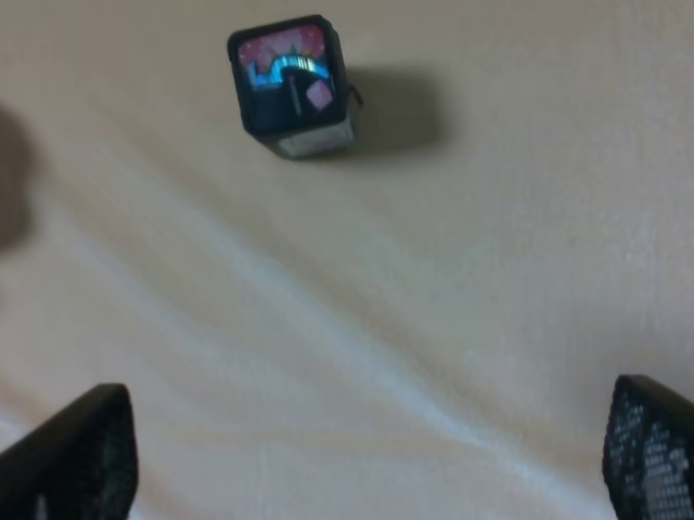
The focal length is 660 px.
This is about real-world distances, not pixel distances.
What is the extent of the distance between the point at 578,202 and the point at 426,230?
7.7 cm

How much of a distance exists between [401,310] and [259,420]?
0.094m

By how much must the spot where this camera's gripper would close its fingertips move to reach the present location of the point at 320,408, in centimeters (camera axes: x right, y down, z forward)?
(-1.8, 4.7, 22.5)

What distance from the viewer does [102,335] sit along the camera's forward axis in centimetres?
34.8

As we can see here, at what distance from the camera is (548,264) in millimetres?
338

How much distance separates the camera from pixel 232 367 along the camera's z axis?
34.7 centimetres

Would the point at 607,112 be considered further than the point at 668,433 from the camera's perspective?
Yes

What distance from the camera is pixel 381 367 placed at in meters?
0.343

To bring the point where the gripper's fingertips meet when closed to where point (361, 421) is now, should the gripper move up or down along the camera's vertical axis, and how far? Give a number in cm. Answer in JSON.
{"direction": "down", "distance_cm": 5.4}

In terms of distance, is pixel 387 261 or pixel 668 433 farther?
pixel 387 261

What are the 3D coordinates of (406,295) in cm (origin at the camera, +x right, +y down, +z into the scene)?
(2.9, 1.8, 34.1)

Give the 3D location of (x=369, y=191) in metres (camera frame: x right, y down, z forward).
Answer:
(0.010, -0.036, 0.339)

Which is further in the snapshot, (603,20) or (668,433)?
(603,20)

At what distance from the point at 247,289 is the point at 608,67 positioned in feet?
0.700

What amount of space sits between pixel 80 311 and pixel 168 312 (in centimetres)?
4.6

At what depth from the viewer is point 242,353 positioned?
1.135 ft

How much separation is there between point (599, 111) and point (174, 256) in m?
0.228

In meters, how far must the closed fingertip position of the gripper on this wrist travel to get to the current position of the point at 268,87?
0.169

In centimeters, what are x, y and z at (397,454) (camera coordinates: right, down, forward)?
(2.5, 10.1, 34.5)

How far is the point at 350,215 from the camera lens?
340 millimetres

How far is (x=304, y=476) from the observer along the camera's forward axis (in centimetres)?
34.7

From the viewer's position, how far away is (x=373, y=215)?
1.115 ft

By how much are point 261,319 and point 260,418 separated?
0.053m

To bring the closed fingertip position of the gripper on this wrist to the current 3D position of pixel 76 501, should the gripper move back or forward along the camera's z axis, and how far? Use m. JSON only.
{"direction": "back", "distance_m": 0.023}

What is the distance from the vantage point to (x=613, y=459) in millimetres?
118
